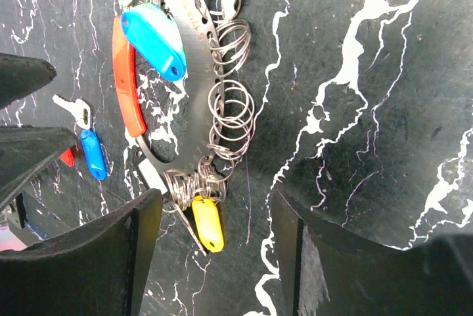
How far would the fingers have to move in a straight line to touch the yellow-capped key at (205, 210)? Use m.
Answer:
0.057 metres
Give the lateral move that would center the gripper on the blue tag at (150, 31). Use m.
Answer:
Left 0.037 metres
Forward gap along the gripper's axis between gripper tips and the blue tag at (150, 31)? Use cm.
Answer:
8.1 centimetres
